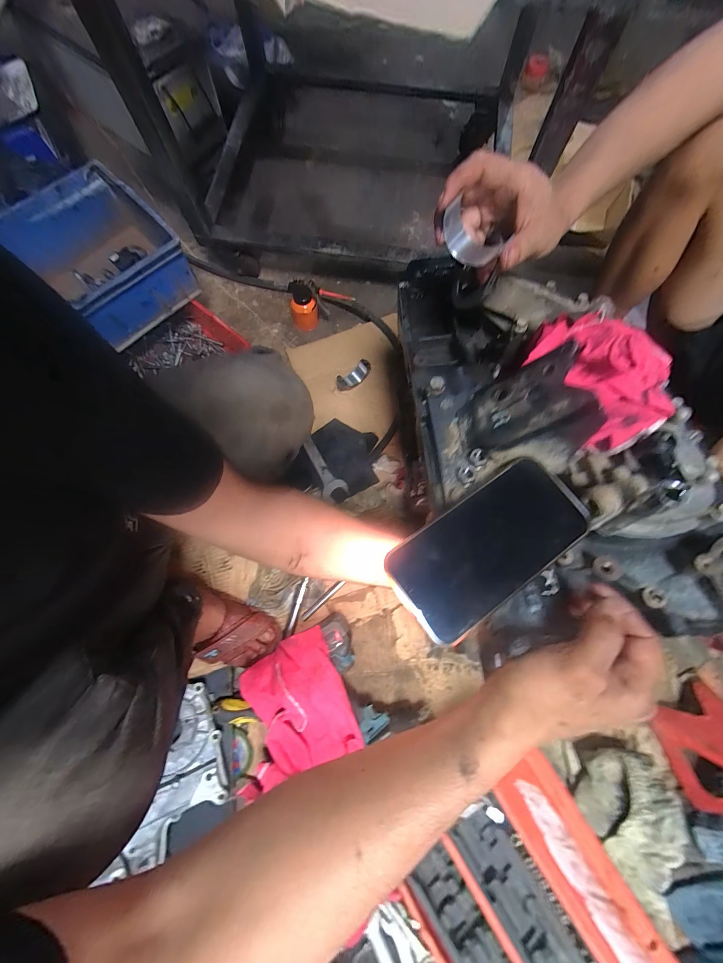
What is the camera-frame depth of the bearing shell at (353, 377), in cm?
73.5
